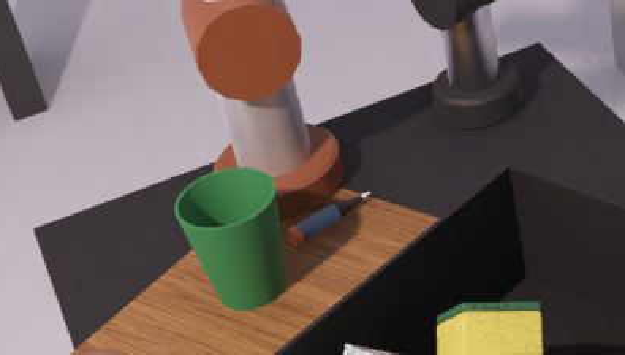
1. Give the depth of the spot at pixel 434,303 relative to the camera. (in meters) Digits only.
1.22
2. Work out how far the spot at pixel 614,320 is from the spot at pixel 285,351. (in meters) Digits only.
0.30
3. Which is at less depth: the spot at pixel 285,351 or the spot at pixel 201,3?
spot at pixel 285,351
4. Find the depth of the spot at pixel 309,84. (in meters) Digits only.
2.85
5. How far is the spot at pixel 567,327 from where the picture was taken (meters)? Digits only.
1.24
